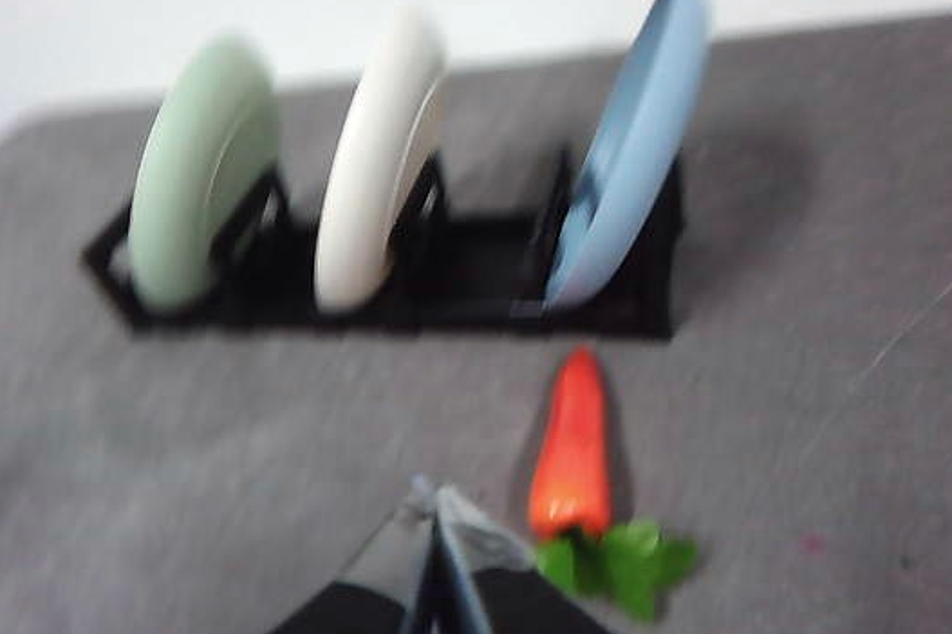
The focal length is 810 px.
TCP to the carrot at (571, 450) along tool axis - 24 cm
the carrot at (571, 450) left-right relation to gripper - Right
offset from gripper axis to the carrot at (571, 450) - Right: 7 cm, then down: 12 cm
